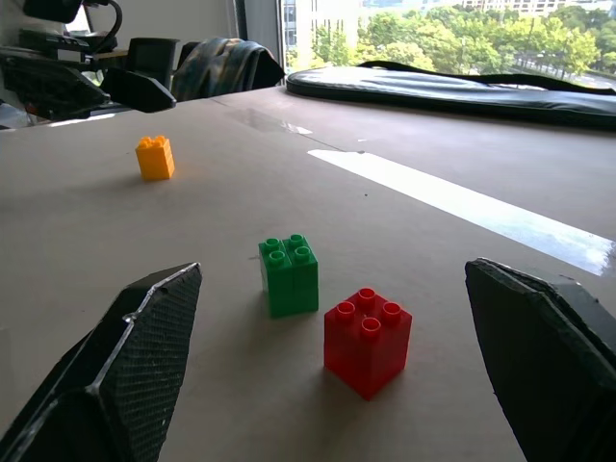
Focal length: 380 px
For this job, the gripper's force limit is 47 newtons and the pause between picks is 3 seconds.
Q1. Which is the more faraway one, the point at 483,328 or the yellow cube at pixel 154,156? Use a full sentence.
A1. Of the point at 483,328 and the yellow cube at pixel 154,156, the one farther from the camera is the yellow cube at pixel 154,156.

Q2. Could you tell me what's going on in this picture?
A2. A red block and a green block sit close together between two dark gripper fingers, with an orange block farther away on the left. Behind them are part of a dark mechanical arm, some chairs and a large window looking out on green trees.

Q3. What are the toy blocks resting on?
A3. They are resting on a smooth, pale grey tabletop.

Q4. What distance is there between the yellow cube at pixel 154,156 and the point at 279,386 in m? Use a full sentence.
A4. A straight line from the yellow cube at pixel 154,156 to the point at 279,386 would be 0.304 meters long.

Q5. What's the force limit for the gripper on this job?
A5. The gripper's force limit is 47 newtons.

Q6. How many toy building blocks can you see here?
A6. There are three toy building blocks in view.

